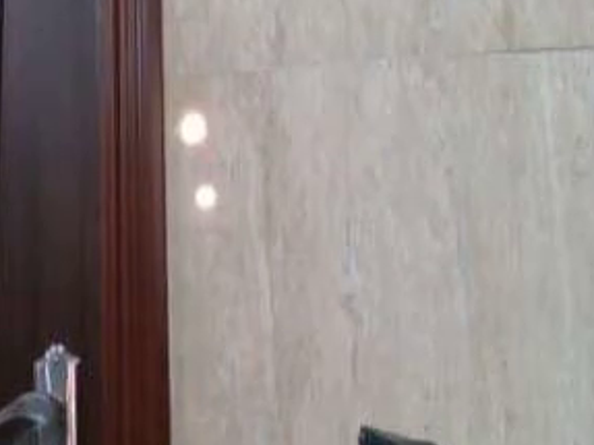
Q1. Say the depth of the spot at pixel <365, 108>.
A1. I'd say 64 centimetres.

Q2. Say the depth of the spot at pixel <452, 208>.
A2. I'd say 63 centimetres.

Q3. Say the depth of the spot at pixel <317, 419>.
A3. I'd say 59 centimetres.

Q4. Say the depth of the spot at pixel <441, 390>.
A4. I'd say 61 centimetres.

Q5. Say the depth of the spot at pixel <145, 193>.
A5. I'd say 56 centimetres.

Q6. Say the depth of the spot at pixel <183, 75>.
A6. I'd say 62 centimetres.

